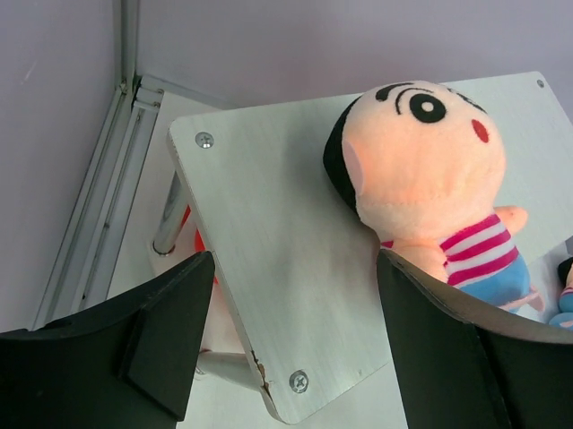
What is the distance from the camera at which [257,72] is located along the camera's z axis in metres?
0.60

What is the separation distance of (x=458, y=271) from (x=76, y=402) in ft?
0.60

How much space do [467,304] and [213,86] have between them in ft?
2.08

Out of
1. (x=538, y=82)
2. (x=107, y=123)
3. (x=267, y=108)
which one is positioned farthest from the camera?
(x=107, y=123)

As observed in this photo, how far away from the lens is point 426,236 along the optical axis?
0.609ft

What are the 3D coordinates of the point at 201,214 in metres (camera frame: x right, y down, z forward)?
(-0.051, 0.000, 0.210)

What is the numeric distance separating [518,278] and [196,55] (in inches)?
22.03

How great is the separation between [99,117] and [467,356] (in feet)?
2.05

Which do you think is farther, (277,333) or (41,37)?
(41,37)

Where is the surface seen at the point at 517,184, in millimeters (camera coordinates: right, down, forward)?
(239, -32, 354)

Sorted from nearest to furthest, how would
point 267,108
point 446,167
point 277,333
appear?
point 446,167 → point 277,333 → point 267,108

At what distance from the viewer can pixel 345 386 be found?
0.21m

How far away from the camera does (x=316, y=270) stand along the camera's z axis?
9.02 inches

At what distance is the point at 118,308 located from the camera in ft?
0.28

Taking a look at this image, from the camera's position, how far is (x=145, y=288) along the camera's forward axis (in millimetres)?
100

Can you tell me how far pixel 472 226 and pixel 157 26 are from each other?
54.0cm

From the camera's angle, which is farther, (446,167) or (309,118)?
(309,118)

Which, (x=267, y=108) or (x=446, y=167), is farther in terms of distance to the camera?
(x=267, y=108)

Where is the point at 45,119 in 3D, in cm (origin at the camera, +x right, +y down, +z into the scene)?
(-23.9, -9.4, 34.6)

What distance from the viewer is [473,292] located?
0.612 feet

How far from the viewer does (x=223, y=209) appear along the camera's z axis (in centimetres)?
21.7

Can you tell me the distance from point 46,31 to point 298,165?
25.4 cm

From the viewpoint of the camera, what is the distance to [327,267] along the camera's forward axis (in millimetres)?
233
